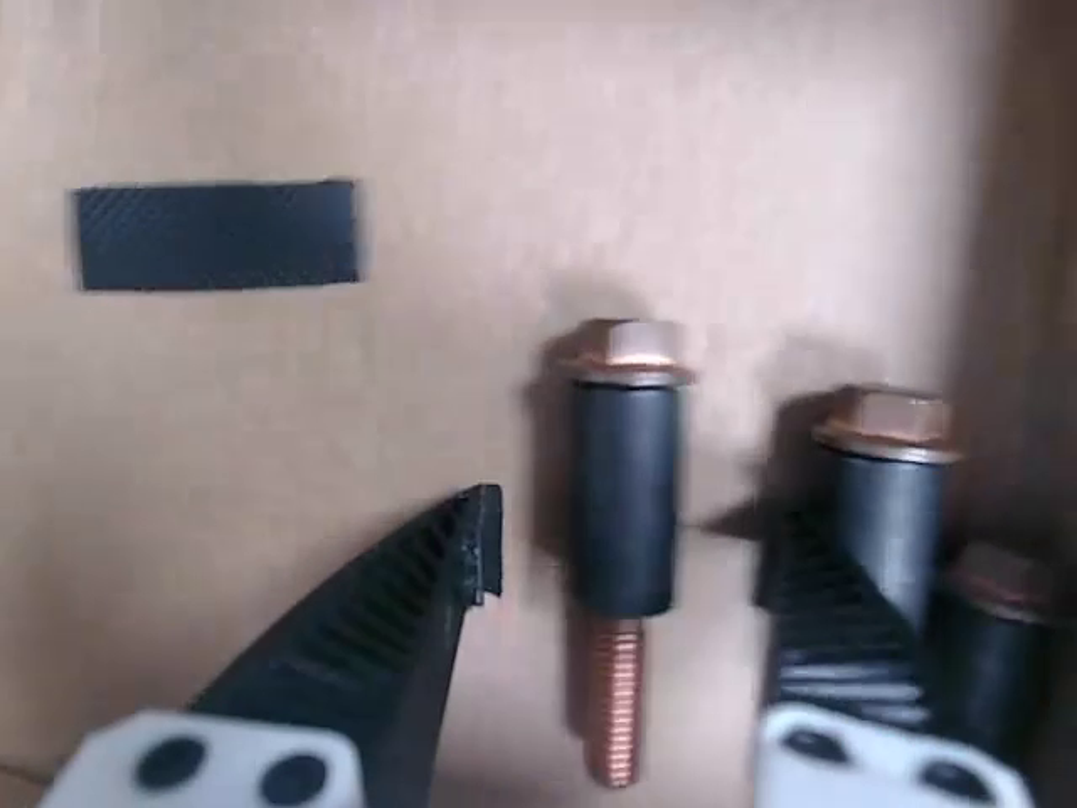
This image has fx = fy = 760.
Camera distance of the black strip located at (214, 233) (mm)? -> It's about 128 millimetres away.
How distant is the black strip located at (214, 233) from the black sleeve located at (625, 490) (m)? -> 0.081 metres
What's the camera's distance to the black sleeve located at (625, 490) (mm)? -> Somewhere near 119 millimetres.
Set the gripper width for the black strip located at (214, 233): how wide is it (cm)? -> I'd put it at 1.8 centimetres.
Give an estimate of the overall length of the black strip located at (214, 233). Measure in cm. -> About 4.9 centimetres, I think.
